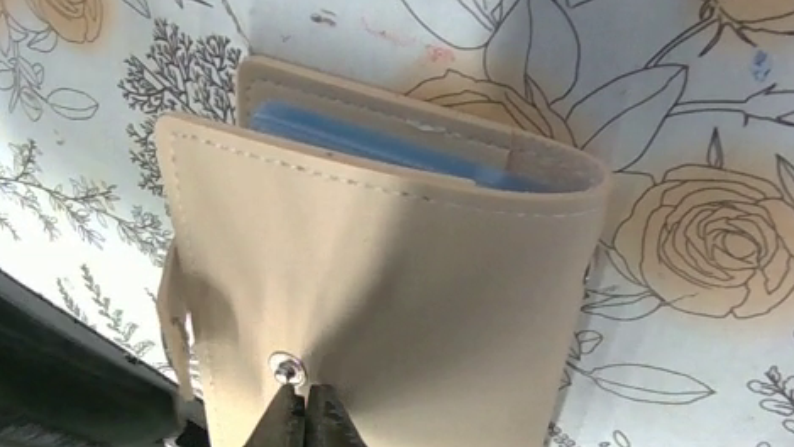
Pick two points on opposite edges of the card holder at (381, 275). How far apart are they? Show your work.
Actual size ≈ 7.8 cm
Edges: (172, 242), (567, 345)
Size in pixels = √((567 - 172)² + (345 - 242)²) = 408 px
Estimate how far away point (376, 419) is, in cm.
15.4
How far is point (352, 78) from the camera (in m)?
0.14
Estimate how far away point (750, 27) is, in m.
0.10
